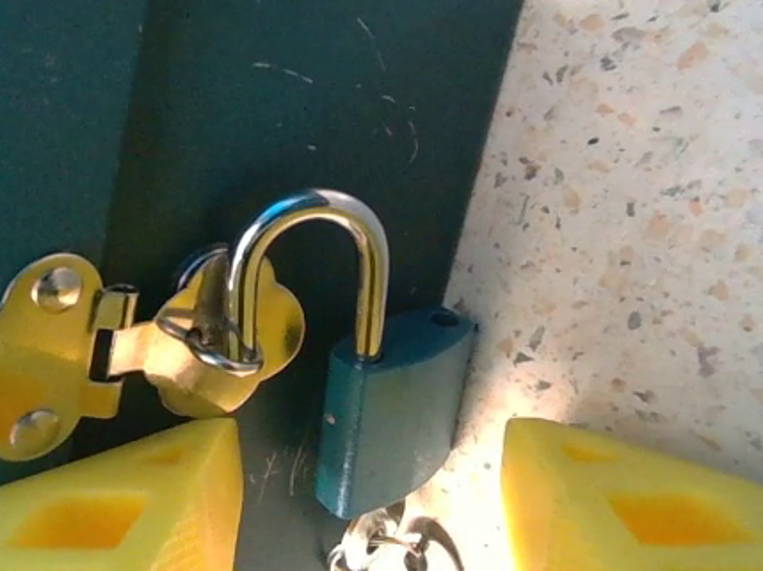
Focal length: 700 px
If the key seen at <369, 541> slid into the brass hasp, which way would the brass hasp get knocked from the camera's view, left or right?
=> Left.
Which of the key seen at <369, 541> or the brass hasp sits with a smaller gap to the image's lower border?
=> The key.
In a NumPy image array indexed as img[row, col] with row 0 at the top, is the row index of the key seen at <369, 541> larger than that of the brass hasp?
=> Yes.
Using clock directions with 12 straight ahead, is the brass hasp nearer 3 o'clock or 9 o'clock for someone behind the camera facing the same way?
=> 9 o'clock.
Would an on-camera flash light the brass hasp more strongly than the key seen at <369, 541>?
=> Yes.
